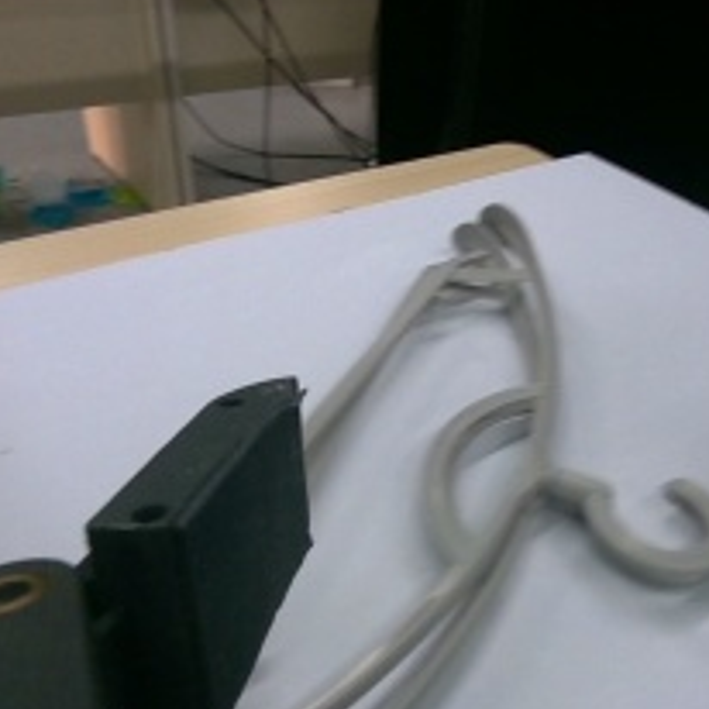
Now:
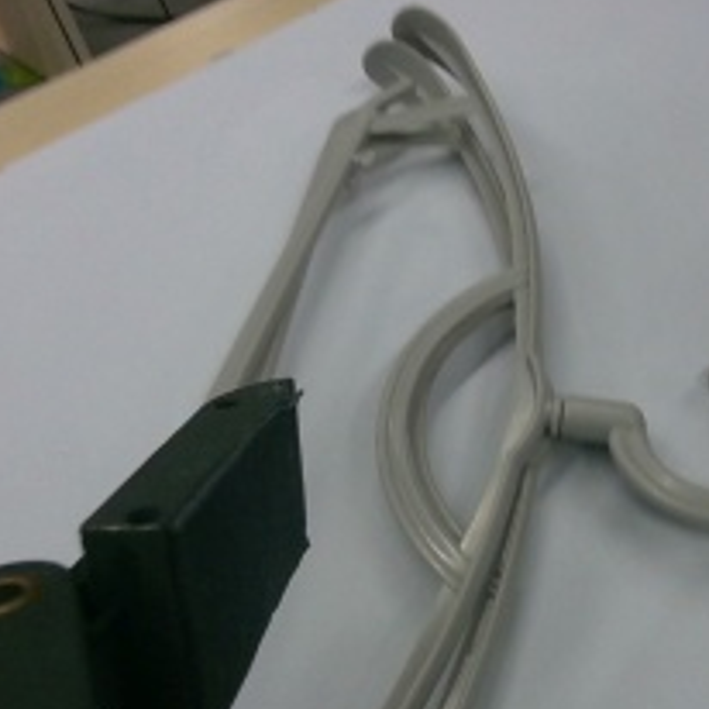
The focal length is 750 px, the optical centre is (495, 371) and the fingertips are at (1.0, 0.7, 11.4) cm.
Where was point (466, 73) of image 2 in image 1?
[527, 254]
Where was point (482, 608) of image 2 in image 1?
[475, 594]
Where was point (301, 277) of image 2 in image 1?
[379, 367]
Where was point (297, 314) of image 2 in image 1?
[369, 395]
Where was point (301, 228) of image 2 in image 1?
[387, 333]
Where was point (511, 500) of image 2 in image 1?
[507, 531]
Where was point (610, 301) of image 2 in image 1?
[605, 424]
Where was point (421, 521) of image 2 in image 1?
[442, 529]
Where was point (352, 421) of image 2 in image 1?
[399, 466]
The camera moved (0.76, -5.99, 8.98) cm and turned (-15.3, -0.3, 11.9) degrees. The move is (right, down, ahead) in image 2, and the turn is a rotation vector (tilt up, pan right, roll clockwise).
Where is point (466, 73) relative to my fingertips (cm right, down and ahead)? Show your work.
Same point in image 1: (527, 254)
Lens distortion: small
Corrected for the turn = (527, 254) rotated by (15.3, 0.3, -11.9) degrees = (485, 31)
Shift in y = 31 - 73 = -42 px
Pixels from centre = 31 - 371 = -340 px
Depth = (focal length * move down - pixels from centre * move ahead) / shift = (750 * (-5.99) - (-340) * 8.98) / (-42) = (-4492.5 - (-3053.2)) / (-42) = -1439.3 / (-42) = 34.3 cm
Right of the camera = (x - centre x) * depth / focal length = (466 - 495) * 34.3 / 750 = -1.3 cm
Down from the camera = (y - centre y) * depth / focal length = (73 - 371) * 34.3 / 750 = -13.6 cm
Offset = (right, down, depth) - fingertips = (-1.3, -13.6, 34.3) - (1.0, 0.7, 11.4) = (-2.3, -14.3, 22.9) cm
Would the fingertips close on that exact spot? no
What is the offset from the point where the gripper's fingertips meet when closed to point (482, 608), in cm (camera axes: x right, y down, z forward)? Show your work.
Same point in image 1: (475, 594)
Lens distortion: small
Corrected for the turn = (475, 594) rotated by (15.3, 0.3, -11.9) degrees = (504, 388)
Shift in y = 388 - 608 = -220 px
Pixels from centre = 388 - 371 = 17 px
Depth = (focal length * move down - pixels from centre * move ahead) / shift = (750 * (-5.99) - 17 * 8.98) / (-220) = (-4492.5 - 152.66) / (-220) = -4645.16 / (-220) = 21.1 cm
Right of the camera = (x - centre x) * depth / focal length = (482 - 495) * 21.1 / 750 = -0.4 cm
Down from the camera = (y - centre y) * depth / focal length = (608 - 371) * 21.1 / 750 = 6.7 cm
Offset = (right, down, depth) - fingertips = (-0.4, 6.7, 21.1) - (1.0, 0.7, 11.4) = (-1.4, 6.0, 9.7) cm
Would the fingertips close on that exact spot? no
